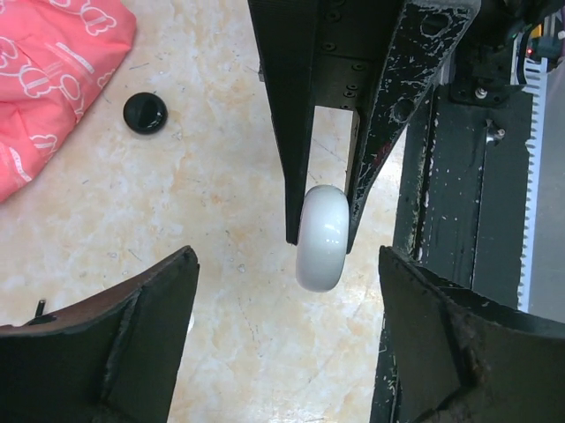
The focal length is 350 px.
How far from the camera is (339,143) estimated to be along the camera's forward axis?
406mm

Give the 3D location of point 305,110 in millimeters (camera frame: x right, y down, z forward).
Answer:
(7, -40, 135)

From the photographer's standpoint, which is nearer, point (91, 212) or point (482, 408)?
point (482, 408)

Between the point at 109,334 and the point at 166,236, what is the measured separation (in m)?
0.33

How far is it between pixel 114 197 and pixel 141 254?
7.3 cm

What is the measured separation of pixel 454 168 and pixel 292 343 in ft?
0.89

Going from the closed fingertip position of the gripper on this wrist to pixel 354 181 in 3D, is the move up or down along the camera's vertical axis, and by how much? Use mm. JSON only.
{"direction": "up", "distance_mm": 33}

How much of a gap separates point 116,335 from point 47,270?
380mm

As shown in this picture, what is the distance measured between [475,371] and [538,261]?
1.311 ft

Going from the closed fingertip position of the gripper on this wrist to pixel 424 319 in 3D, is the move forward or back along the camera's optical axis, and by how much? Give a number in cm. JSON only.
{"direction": "back", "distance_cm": 5.0}

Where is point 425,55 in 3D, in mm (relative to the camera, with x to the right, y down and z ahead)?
(45, -51, 111)

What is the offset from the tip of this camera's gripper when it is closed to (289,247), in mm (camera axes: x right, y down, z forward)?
(1, 20, 240)

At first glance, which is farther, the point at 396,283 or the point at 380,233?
the point at 380,233

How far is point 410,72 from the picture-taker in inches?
4.61

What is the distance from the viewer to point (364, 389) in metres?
0.37

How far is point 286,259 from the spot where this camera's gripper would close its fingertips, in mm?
240

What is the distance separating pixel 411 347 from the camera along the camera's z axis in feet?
0.36

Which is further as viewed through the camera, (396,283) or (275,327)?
(275,327)

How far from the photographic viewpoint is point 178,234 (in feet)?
1.27

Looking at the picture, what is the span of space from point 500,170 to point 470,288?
0.466ft

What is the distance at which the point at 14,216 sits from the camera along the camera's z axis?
388 millimetres

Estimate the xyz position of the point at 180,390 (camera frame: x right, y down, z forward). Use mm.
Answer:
(-114, 192, 367)

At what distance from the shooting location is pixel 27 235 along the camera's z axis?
0.39 m

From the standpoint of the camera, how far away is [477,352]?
0.07 meters

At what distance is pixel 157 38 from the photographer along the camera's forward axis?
41.9 cm

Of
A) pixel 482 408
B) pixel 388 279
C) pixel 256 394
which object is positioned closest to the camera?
pixel 482 408

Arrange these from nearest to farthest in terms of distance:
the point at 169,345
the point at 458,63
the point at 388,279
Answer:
the point at 169,345 < the point at 388,279 < the point at 458,63
